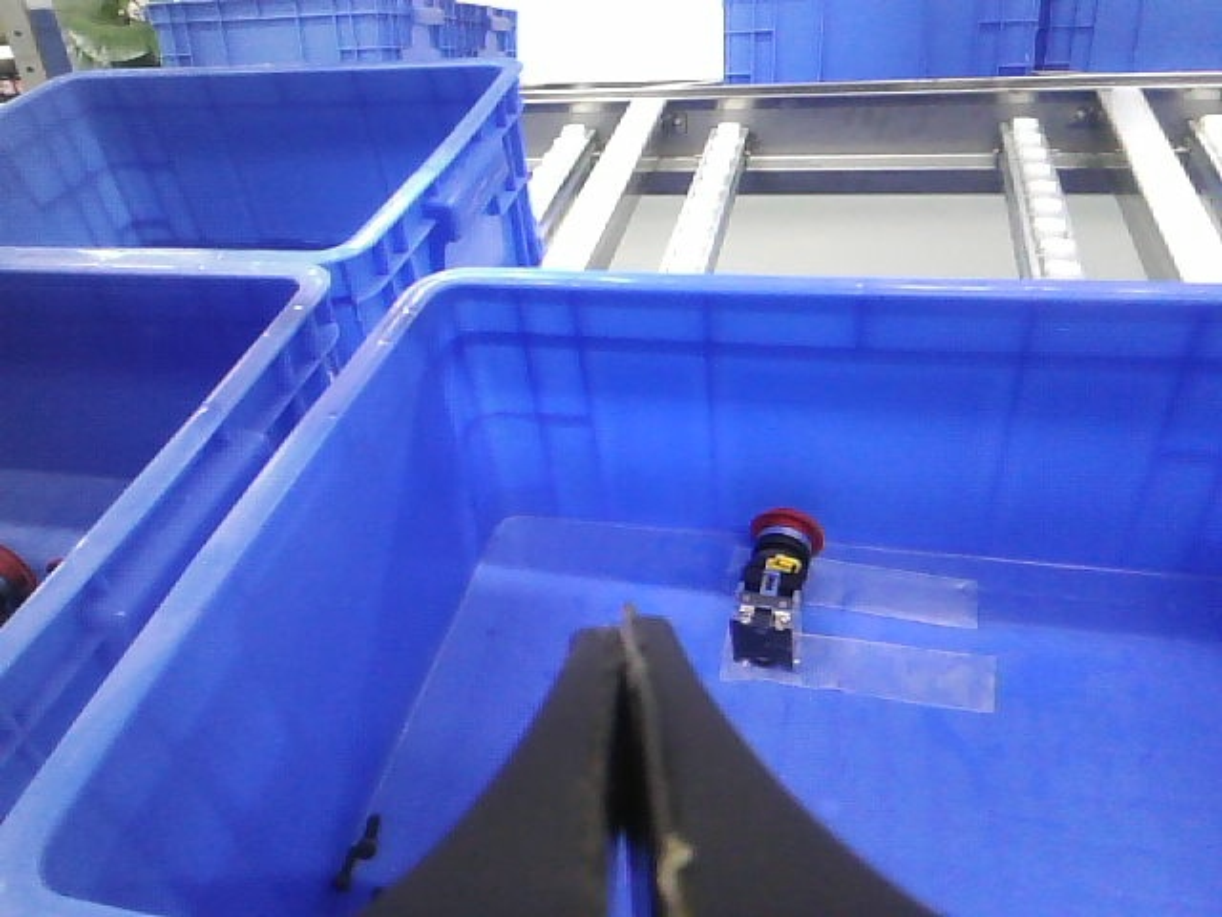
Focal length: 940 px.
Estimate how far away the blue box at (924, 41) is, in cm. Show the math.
Real size ≈ 41.3 cm
Edge pixels: (726, 41), (1033, 41)
Apparent size = 1033 - 726 = 307 px
Distance from the camera = focal length * real size / apparent size = 940 * 41.3 / 307 = 126.5 cm
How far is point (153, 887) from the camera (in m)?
0.291
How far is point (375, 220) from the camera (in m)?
0.527
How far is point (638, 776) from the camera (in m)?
0.089
